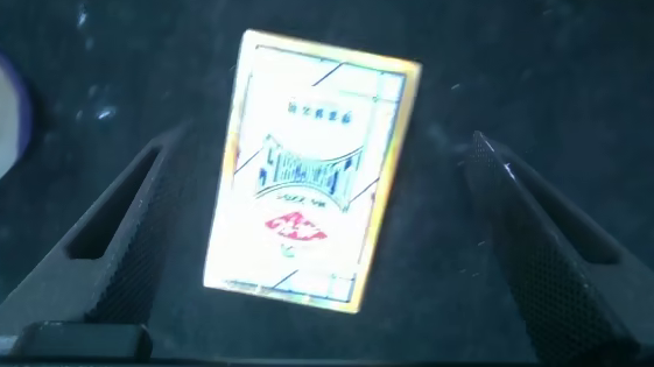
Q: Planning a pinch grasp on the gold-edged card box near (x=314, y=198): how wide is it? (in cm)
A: approximately 5.9 centimeters
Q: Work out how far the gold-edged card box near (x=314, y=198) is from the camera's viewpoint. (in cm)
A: approximately 13.3 centimeters
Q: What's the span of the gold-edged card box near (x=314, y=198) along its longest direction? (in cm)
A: approximately 9.3 centimeters
